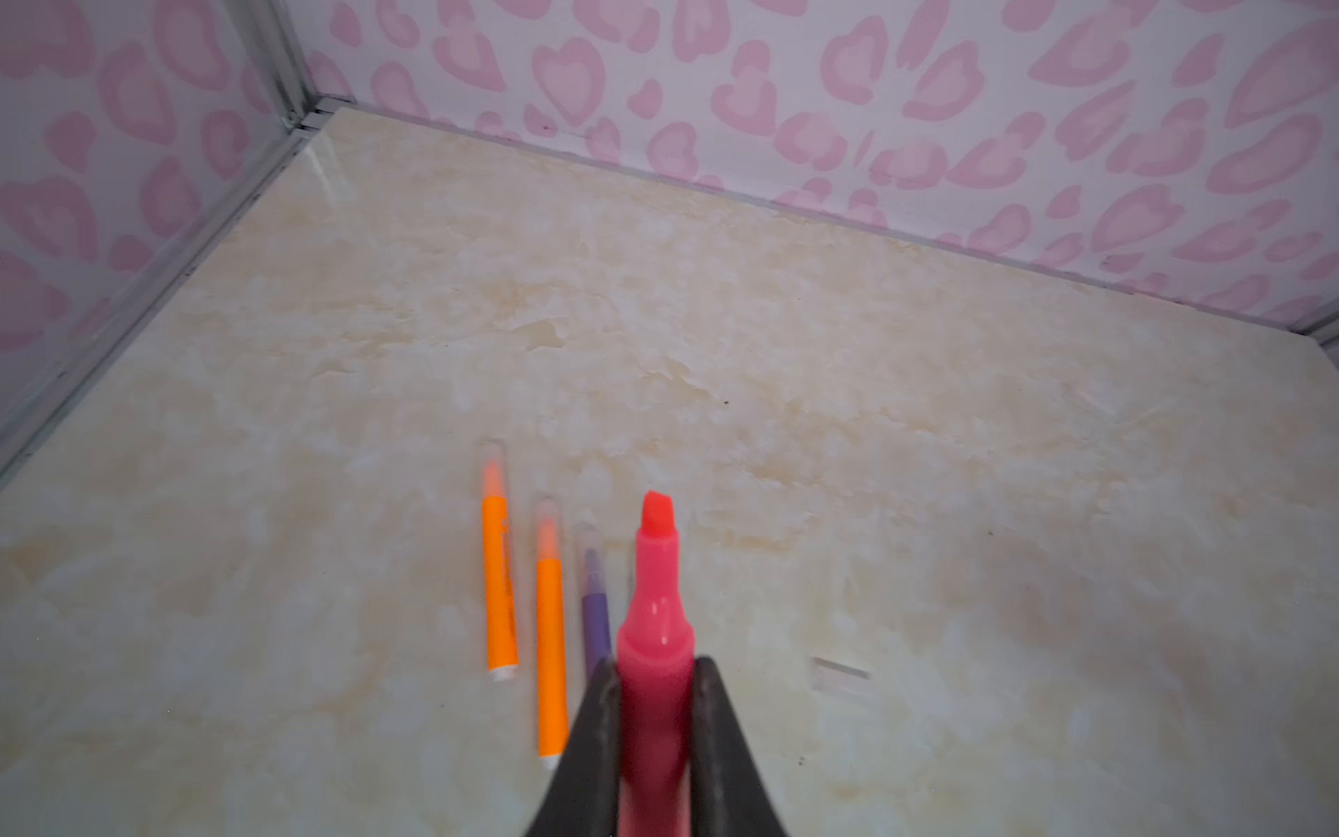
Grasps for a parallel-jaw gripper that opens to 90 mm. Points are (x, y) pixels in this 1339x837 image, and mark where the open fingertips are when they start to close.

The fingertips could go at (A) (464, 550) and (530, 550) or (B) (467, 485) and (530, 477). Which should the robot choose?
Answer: A

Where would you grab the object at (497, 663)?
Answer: [[467, 566], [529, 553]]

